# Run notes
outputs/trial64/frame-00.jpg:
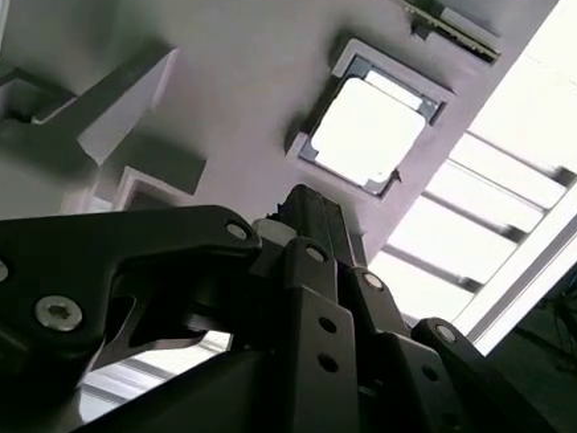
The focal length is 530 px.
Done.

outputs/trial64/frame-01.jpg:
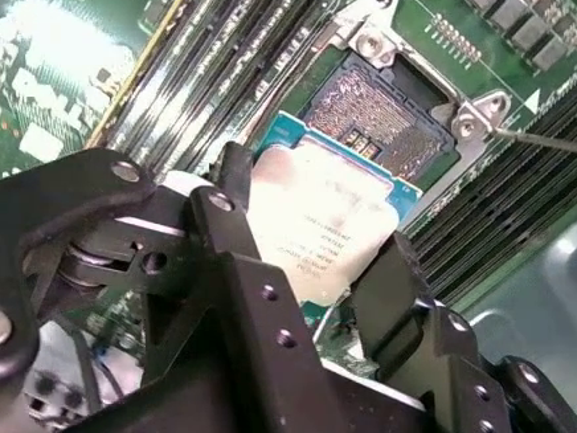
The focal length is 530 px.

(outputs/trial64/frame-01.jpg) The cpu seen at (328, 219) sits 5.6 inches from the camera.
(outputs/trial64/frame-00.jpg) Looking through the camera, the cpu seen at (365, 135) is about 9.9 inches away.
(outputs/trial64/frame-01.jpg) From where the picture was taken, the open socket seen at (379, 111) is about 7.5 inches away.
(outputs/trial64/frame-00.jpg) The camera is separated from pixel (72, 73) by 10.0 inches.
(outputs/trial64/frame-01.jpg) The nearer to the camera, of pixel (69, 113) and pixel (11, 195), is pixel (11, 195).
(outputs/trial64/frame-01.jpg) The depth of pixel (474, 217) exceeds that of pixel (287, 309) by 5.1 inches.
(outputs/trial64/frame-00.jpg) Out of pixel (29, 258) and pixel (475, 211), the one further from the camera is pixel (475, 211).
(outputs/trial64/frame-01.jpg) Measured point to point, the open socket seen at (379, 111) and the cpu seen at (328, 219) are 2.5 inches apart.
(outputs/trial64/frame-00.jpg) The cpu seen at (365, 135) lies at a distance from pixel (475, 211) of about 3.4 inches.
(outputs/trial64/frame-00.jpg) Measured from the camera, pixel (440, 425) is 3.1 inches away.
